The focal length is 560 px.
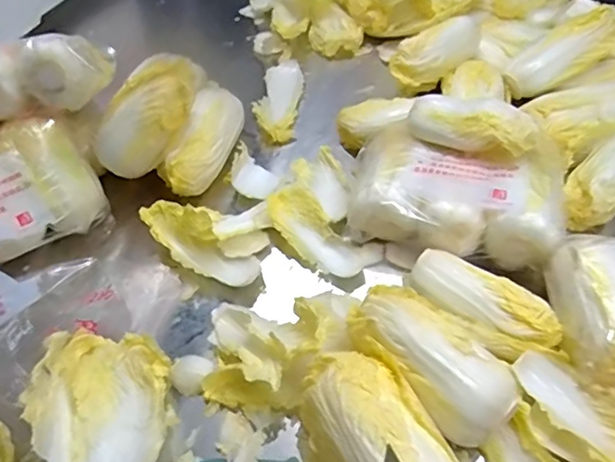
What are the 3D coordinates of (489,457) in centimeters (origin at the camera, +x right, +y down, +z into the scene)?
(13.6, 16.9, 41.9)

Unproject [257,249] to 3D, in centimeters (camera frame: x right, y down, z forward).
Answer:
(-4.8, 1.8, 54.4)

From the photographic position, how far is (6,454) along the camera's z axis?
42.1cm

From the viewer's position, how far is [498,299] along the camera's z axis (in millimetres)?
451

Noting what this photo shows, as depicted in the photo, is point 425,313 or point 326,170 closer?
point 425,313

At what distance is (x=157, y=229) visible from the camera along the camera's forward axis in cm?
54.6

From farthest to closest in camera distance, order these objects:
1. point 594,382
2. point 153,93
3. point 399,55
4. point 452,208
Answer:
1. point 399,55
2. point 153,93
3. point 452,208
4. point 594,382

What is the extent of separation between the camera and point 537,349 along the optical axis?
1.431 feet

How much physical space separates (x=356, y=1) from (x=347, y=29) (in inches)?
1.43

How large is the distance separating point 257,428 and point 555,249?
0.947 ft

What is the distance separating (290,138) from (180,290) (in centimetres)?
22.0

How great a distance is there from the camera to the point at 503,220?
18.95 inches

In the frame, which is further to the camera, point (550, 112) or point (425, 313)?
point (550, 112)

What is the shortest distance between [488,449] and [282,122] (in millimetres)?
405

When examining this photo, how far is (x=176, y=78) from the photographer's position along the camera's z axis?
1.790 ft

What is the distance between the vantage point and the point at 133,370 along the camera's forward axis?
0.468 m

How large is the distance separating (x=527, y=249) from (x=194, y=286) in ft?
0.983

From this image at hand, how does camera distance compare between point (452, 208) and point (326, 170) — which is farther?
point (326, 170)

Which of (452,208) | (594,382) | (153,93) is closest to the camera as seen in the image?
(594,382)

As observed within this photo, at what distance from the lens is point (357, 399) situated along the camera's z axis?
0.380 m

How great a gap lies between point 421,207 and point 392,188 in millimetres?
31

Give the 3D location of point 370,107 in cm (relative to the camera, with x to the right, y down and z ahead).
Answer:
(6.9, -13.6, 61.7)

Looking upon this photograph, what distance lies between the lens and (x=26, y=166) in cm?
51.5
